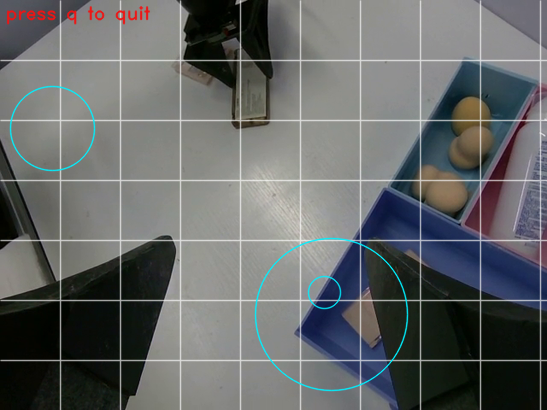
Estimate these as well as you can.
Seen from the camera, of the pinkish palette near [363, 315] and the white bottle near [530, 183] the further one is the pinkish palette.
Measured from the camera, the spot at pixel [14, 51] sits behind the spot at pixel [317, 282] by 0.266 meters.
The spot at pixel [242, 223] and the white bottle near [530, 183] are 0.311 meters apart.
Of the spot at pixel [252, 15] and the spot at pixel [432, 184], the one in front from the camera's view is the spot at pixel [432, 184].
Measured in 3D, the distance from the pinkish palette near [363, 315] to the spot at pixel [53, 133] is 0.559 meters.
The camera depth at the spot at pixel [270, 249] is 0.414 meters.
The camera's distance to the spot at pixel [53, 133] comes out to 0.553 meters.
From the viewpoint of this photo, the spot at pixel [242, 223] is 0.433 meters away.
